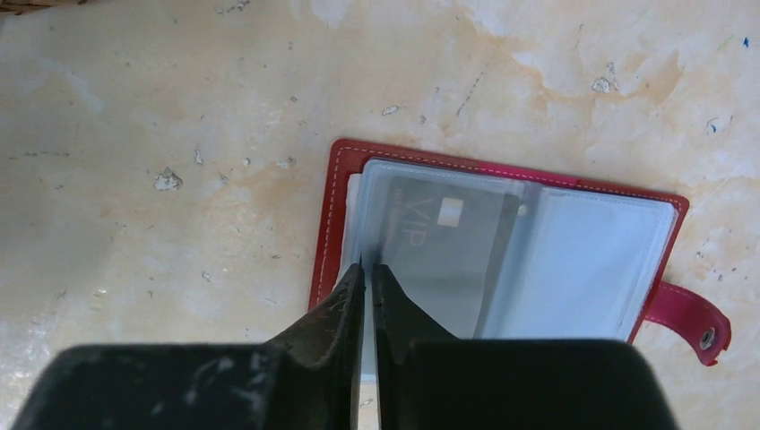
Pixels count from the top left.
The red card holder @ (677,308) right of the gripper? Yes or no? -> yes
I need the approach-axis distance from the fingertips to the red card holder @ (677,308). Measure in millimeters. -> 6 mm
